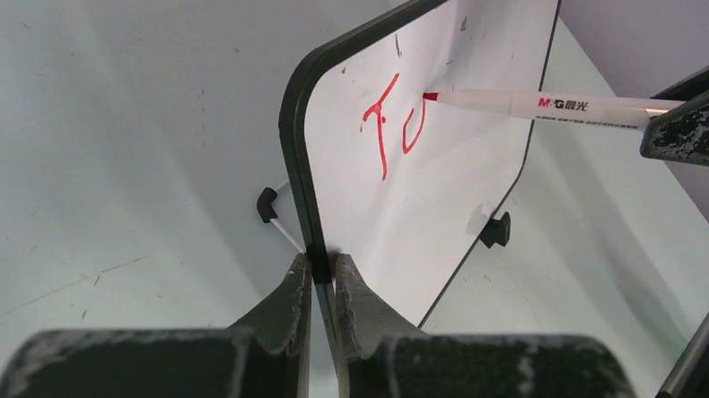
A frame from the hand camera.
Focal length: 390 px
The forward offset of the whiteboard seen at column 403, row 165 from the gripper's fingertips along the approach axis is 46 mm.
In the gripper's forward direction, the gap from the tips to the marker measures 27 mm.
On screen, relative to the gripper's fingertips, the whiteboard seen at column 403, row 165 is higher.
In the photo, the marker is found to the right of the gripper.
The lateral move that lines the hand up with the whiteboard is 34 mm right.
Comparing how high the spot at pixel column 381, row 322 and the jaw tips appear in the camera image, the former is lower.
